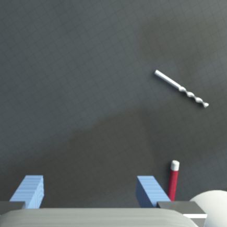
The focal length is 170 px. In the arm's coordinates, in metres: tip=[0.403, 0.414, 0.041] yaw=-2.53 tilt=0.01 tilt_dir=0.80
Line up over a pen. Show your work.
Pen: pixel (172, 180)
Spot straight below the gripper: (89, 153)
Offset right in the image ≈ 0.099 m
Offset up in the image ≈ -0.029 m
Image right, in the arm's axes = (cos(yaw), sin(yaw)) = (cos(-2.53), sin(-2.53)) = (-0.819, -0.574)
Image up, in the arm's axes = (-sin(yaw), cos(yaw)) = (0.574, -0.819)
Move = offset right * image right + offset up * image up = 0.099 * (-0.819, -0.574) + (-0.029) * (0.574, -0.819) = (-0.098, -0.033) m
New position = tip + move = (0.403, 0.414) + (-0.098, -0.033) = (0.305, 0.381) m
Length of the move = sqrt((-0.098)^2 + (-0.033)^2) = 0.103 m
Already lined up (within 0.02 m)? 0.103 >= 0.02, so no
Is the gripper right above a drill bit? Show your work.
Drill bit: pixel (178, 87)
Spot straight below the gripper: (89, 153)
Offset right in the image ≈ 0.091 m
Offset up in the image ≈ 0.078 m
Image right, in the arm's axes = (cos(yaw), sin(yaw)) = (cos(-2.53), sin(-2.53)) = (-0.819, -0.574)
Image up, in the arm's axes = (-sin(yaw), cos(yaw)) = (0.574, -0.819)
Move = offset right * image right + offset up * image up = 0.091 * (-0.819, -0.574) + 0.078 * (0.574, -0.819) = (-0.030, -0.116) m
New position = tip + move = (0.403, 0.414) + (-0.030, -0.116) = (0.373, 0.298) m
Length of the move = sqrt((-0.030)^2 + (-0.116)^2) = 0.120 m
Lined up (within 0.02 m)? 0.120 >= 0.02, so no
